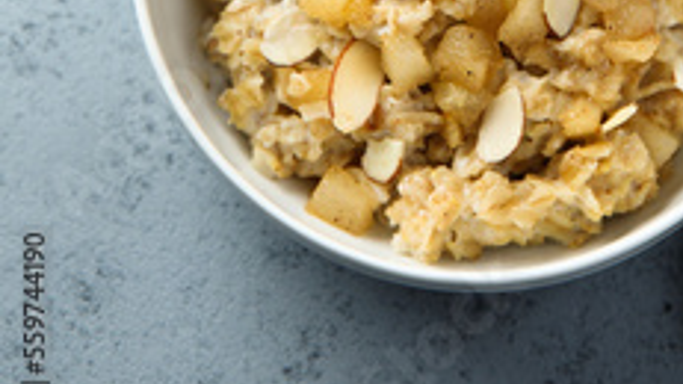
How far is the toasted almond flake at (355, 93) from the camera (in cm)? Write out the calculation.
Opposite edges: (363, 41), (345, 134)
Physical size ≈ 2.3 cm
Size in the image = sqrt((363 - 345)^2 + (134 - 41)^2) = 95 px
Focal length ≈ 2520 px
Distance from the camera = focal length * physical size / size in the image = 2520 * 2.3 / 95 = 61.0 cm
